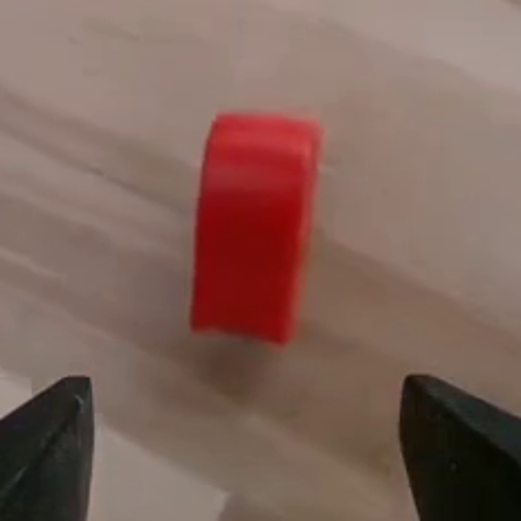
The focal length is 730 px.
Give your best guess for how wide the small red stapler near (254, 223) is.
about 1.8 cm

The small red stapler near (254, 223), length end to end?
about 3.8 cm

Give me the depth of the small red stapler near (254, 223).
about 11.9 cm

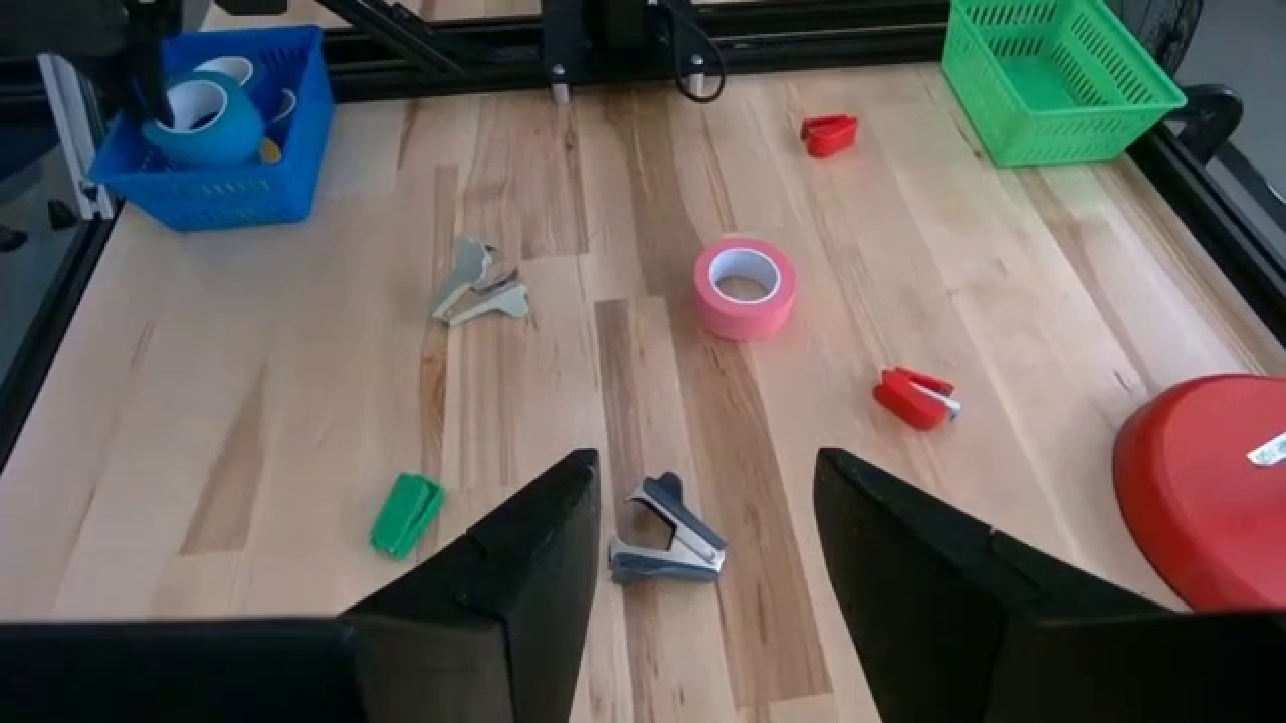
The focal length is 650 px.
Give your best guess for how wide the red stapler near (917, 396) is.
about 3.0 cm

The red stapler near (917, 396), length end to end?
about 4.7 cm

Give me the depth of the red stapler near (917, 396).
about 35.3 cm

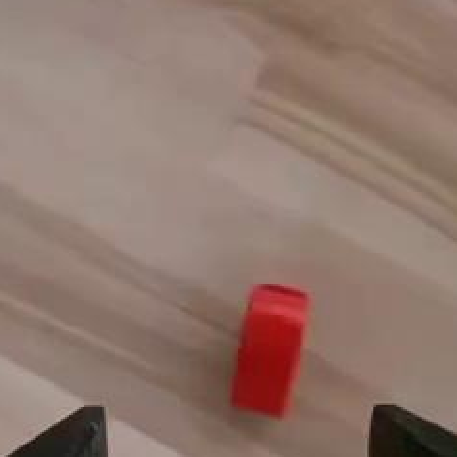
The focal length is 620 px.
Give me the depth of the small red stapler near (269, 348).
about 18.0 cm

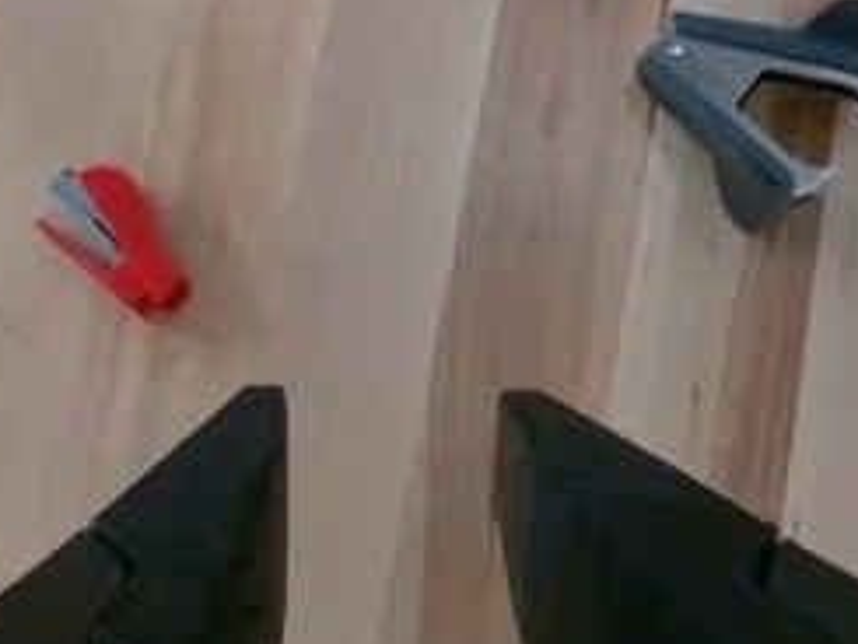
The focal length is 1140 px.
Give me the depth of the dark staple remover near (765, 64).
about 27.4 cm

